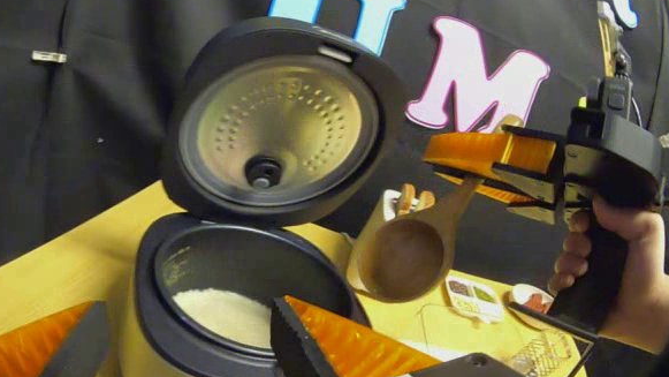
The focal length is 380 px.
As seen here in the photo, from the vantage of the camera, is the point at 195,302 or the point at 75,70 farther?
the point at 75,70

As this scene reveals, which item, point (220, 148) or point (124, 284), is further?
point (124, 284)

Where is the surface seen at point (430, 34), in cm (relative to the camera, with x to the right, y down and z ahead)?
(26.4, -39.9, 81.6)

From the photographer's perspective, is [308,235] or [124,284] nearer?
[124,284]

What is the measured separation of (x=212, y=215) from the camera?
40.3cm

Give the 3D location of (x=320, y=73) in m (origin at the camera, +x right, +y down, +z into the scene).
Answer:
(-0.008, -0.117, 0.322)

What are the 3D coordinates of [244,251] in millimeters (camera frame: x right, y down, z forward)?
(-103, 87, 427)

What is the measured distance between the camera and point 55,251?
0.41m

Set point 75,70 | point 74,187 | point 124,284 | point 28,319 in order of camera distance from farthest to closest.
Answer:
point 74,187 → point 75,70 → point 124,284 → point 28,319

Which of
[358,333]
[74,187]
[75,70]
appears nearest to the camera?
[358,333]

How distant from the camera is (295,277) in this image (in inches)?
17.15

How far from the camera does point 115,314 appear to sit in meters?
0.38

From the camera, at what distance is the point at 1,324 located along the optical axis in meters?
0.26

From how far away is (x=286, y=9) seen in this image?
775 mm

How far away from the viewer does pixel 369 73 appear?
0.32 metres

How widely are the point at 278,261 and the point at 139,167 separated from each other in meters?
0.62

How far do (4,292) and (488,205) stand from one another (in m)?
1.05

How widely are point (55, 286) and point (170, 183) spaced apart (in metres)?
0.23

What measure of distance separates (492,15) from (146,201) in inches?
38.43

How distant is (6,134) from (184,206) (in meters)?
0.65

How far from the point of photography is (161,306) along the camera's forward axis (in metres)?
0.26

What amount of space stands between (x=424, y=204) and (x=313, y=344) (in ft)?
1.93

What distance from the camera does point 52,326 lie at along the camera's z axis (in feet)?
0.30
